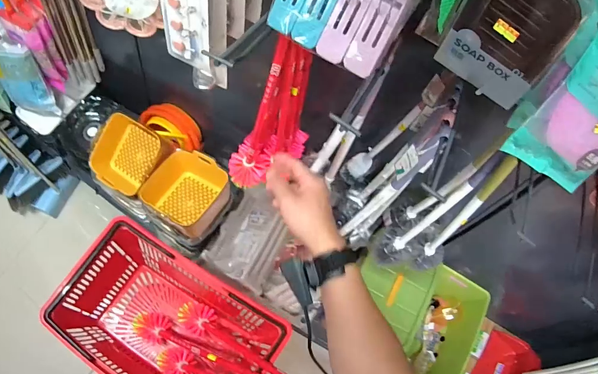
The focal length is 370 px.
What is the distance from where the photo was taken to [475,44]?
0.919 feet

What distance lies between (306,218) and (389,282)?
745 millimetres

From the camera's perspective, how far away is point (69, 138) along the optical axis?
3.982ft

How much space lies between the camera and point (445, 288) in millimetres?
1435

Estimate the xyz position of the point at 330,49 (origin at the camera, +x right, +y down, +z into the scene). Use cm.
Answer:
(3.2, -11.8, 30.4)

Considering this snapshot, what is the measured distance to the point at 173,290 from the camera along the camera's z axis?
3.094ft

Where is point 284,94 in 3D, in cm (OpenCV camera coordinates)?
(-2.5, -17.4, 68.0)

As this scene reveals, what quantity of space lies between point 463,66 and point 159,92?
1219 millimetres

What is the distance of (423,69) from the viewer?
0.746 meters

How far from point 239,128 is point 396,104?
0.663m

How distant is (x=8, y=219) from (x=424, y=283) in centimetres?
186.2

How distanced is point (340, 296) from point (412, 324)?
2.766 feet

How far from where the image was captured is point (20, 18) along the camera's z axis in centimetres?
81.2

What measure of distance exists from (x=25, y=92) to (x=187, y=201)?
74.8cm

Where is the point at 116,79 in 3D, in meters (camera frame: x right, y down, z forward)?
(-0.742, -0.444, 1.317)

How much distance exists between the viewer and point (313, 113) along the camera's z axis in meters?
1.007

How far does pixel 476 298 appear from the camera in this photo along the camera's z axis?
1.270 m

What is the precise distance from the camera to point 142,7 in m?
0.740
